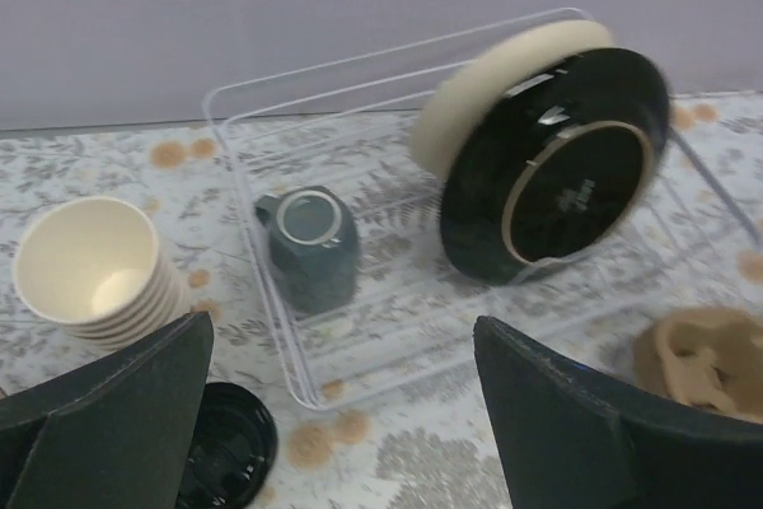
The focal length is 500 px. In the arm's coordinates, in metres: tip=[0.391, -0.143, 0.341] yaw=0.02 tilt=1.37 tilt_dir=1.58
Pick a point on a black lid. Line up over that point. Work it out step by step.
Black lid: pixel (233, 449)
Spot straight below the gripper: (323, 461)
Error right in the image ≈ -0.069 m
Error up in the image ≈ -0.001 m
Image right, in the arm's axes = (cos(yaw), sin(yaw)) = (cos(0.02), sin(0.02)) = (1.000, 0.020)
Image up, in the arm's axes = (-sin(yaw), cos(yaw)) = (-0.020, 1.000)
Move = error right * image right + error up * image up = -0.069 * (1.000, 0.020) + (-0.001) * (-0.020, 1.000) = (-0.069, -0.002) m
Goal = tip + move = (0.391, -0.143) + (-0.069, -0.002) = (0.322, -0.145) m
Distance to move = sqrt((-0.069)^2 + (-0.002)^2) = 0.069 m
Lined up already (within 0.02 m)? 0.069 >= 0.02, so no
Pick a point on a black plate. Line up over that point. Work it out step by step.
Black plate: pixel (563, 154)
Spot straight below the gripper: (323, 461)
Error right in the image ≈ 0.170 m
Error up in the image ≈ 0.195 m
Image right, in the arm's axes = (cos(yaw), sin(yaw)) = (cos(0.02), sin(0.02)) = (1.000, 0.020)
Image up, in the arm's axes = (-sin(yaw), cos(yaw)) = (-0.020, 1.000)
Move = error right * image right + error up * image up = 0.170 * (1.000, 0.020) + 0.195 * (-0.020, 1.000) = (0.166, 0.198) m
Goal = tip + move = (0.391, -0.143) + (0.166, 0.198) = (0.557, 0.055) m
Distance to move = sqrt(0.166^2 + 0.198^2) = 0.258 m
Lined up already (within 0.02 m)? 0.258 >= 0.02, so no
